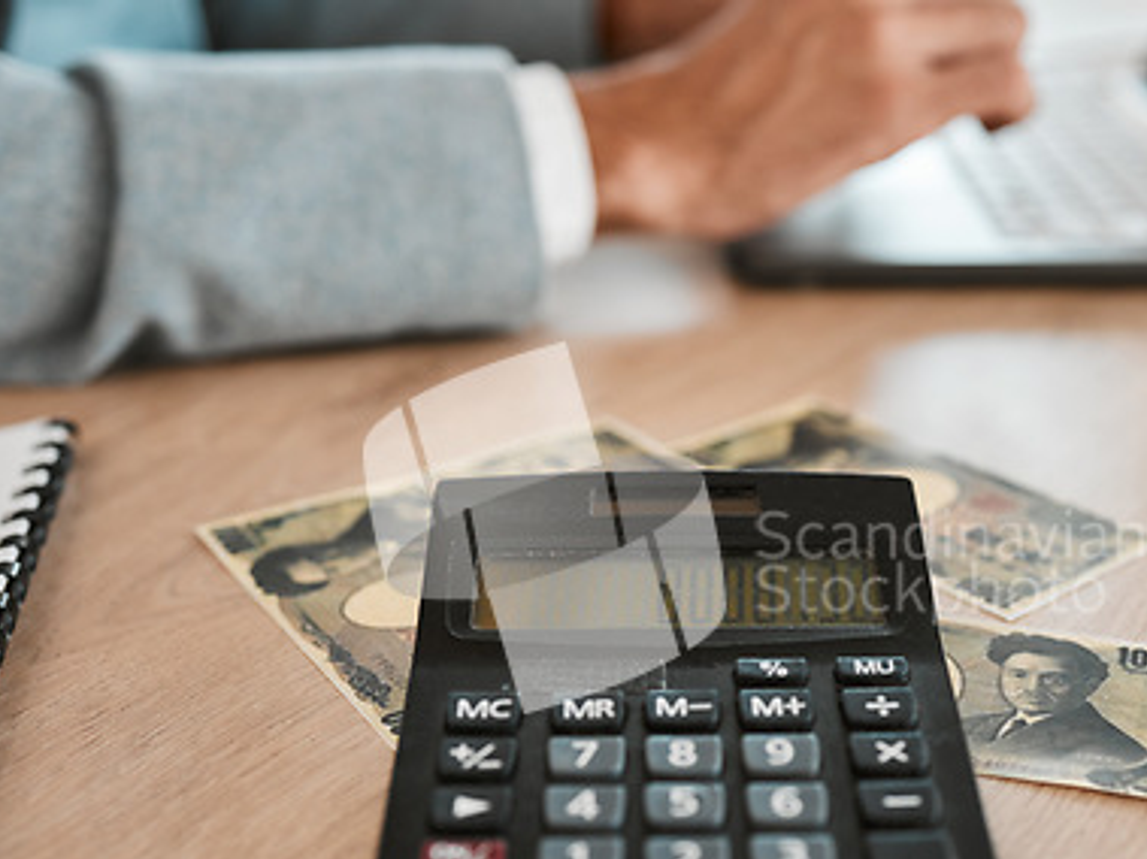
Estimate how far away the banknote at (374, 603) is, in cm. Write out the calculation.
Endpoints: (354, 708), (647, 438)
Actual span: about 12.7 cm
Span in pixels = sqrt((647 - 354)^2 + (708 - 438)^2) = 398 px
Focal length: about 1280 px
Distance from the camera = focal length * actual span / span in pixels = 1280 * 12.7 / 398 = 40.8 cm
